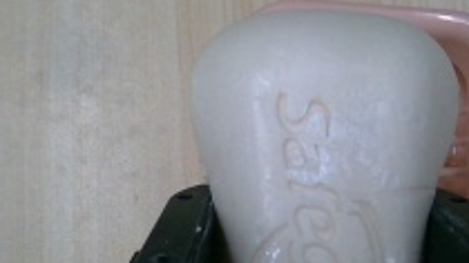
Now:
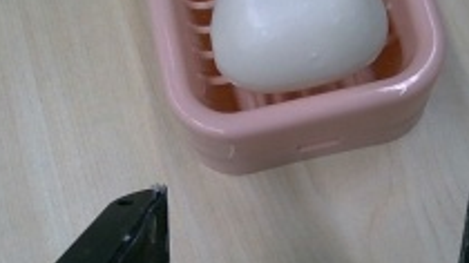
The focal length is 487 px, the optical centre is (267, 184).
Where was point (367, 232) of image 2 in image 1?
out of view
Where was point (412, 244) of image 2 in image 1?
out of view
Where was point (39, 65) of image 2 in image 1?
[81, 200]
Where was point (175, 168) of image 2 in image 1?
out of view
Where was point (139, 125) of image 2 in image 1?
out of view
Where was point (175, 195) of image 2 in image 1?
out of view
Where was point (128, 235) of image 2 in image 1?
on the gripper
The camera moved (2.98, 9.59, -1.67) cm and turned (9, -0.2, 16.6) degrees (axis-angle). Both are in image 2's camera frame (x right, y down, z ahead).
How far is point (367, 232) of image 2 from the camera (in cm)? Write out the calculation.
Match in image 1: out of view, so can't triangulate
Depth ≈ 16.0 cm
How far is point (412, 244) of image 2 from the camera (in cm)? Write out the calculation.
Match in image 1: out of view, so can't triangulate
Depth ≈ 15.8 cm
